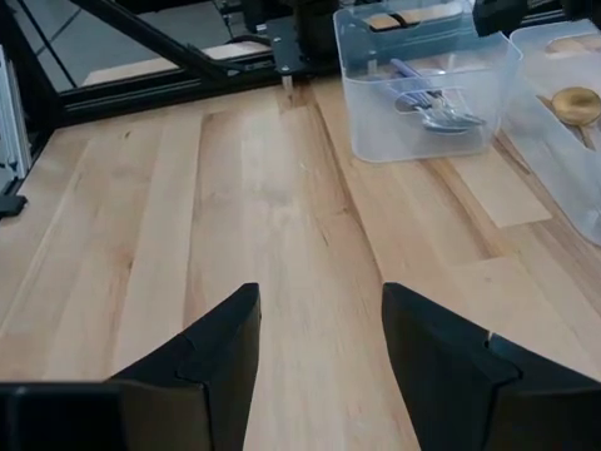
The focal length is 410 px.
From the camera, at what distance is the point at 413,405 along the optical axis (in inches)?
3.46

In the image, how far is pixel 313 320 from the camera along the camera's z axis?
26.5 cm

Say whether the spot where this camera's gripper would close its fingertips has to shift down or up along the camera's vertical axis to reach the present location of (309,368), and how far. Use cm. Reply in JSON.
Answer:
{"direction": "down", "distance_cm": 6.6}

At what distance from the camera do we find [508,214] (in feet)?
1.02

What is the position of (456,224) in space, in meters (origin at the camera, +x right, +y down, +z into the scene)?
(0.118, 0.000, 0.310)

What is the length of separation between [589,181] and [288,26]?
45.9cm

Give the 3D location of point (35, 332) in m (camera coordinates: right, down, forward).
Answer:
(-0.190, 0.077, 0.282)

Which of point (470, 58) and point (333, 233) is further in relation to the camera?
point (470, 58)

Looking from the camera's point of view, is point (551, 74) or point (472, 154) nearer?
point (472, 154)

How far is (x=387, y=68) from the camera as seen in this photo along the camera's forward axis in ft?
1.62

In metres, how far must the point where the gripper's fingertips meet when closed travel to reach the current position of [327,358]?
0.15

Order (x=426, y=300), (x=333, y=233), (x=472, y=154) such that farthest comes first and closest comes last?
(x=472, y=154) → (x=333, y=233) → (x=426, y=300)

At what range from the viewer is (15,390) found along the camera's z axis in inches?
1.30

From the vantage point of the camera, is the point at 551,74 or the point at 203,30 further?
the point at 203,30

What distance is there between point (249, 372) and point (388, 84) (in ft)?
0.97

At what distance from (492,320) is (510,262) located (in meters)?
0.05

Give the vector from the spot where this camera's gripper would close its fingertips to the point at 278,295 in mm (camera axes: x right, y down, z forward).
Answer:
(-23, 29, 173)

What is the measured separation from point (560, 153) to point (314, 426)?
258mm

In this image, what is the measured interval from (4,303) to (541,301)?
1.261ft

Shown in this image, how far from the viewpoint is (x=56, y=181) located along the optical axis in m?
0.42

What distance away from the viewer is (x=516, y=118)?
36.5 centimetres

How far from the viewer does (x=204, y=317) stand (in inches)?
3.17

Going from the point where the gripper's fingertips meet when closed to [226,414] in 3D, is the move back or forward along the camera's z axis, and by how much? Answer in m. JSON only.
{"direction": "back", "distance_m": 0.042}

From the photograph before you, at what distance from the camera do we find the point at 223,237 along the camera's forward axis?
33.1 cm

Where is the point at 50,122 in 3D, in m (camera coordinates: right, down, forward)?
(-0.320, -0.132, 0.506)

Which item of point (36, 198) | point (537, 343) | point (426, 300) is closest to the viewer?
point (426, 300)

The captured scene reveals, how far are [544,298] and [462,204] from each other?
95mm
